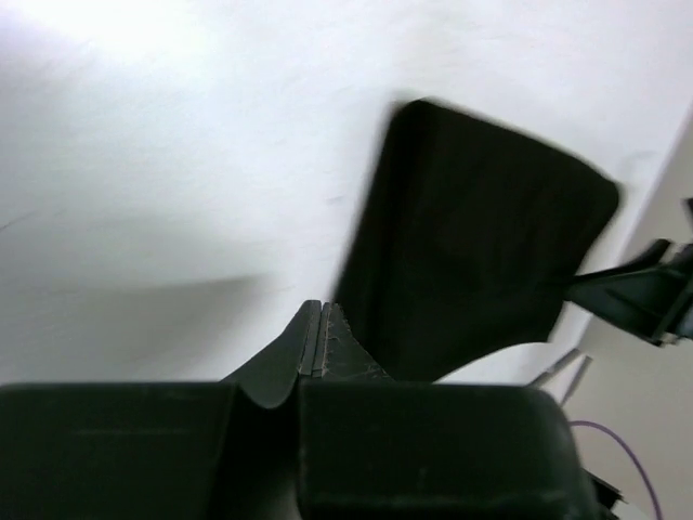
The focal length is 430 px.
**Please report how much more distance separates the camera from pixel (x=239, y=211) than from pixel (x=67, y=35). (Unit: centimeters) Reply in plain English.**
The depth gap between pixel (x=67, y=35) and the farther pixel (x=239, y=211) is 5.4 centimetres.

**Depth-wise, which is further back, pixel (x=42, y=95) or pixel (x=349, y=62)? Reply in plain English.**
Of pixel (x=42, y=95) and pixel (x=349, y=62), the one farther from the camera is pixel (x=349, y=62).

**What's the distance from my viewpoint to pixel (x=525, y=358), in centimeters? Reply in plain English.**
Pixel (x=525, y=358) has a depth from the camera of 51.2 centimetres.

